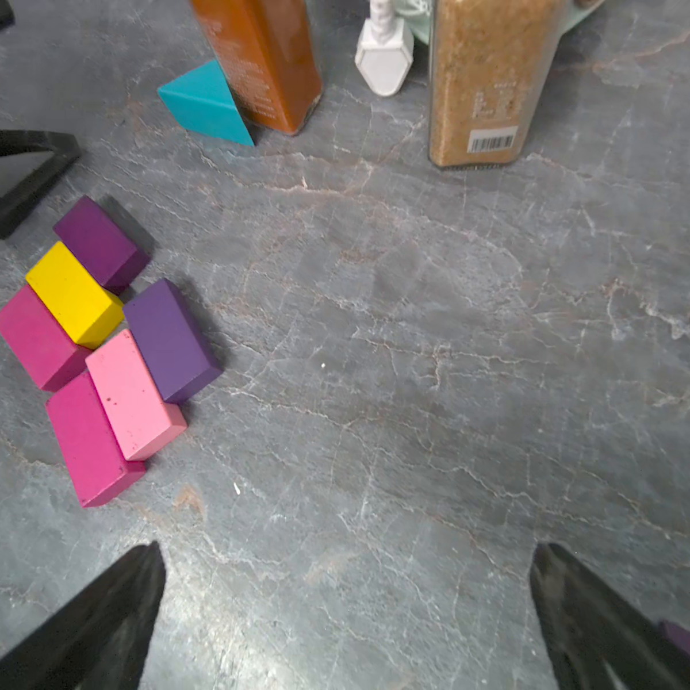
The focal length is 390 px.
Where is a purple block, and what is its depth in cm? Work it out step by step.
Pixel: (176, 353)
Edge pixels: (145, 290), (196, 392)
Size in pixels = √((196 − 145)² + (392 − 290)²) = 114 px
Real size ≈ 6.3 cm
Distance from the camera = focal length × real size / size in pixels = 390 × 6.3 / 114 = 21.6 cm
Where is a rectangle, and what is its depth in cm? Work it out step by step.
Pixel: (146, 420)
Edge pixels: (98, 348), (161, 447)
Size in pixels = √((161 − 98)² + (447 − 348)²) = 117 px
Real size ≈ 6.4 cm
Distance from the camera = focal length × real size / size in pixels = 390 × 6.4 / 117 = 21.3 cm
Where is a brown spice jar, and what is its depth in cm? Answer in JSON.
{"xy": [257, 32], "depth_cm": 18.4}
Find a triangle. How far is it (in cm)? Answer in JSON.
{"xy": [195, 96], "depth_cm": 22.7}
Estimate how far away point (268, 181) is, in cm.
23.9
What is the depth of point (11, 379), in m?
0.233
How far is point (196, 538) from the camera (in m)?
0.190
